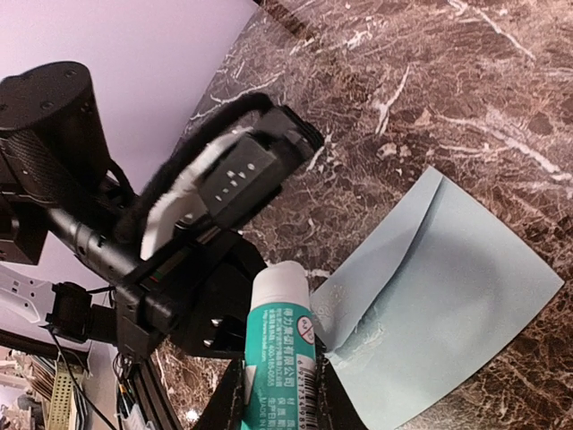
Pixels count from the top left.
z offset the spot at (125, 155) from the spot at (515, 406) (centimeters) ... 47.6
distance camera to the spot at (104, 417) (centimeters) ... 30.8
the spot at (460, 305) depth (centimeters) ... 13.8
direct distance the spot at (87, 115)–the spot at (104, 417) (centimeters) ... 40.1
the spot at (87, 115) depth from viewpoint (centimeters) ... 11.9
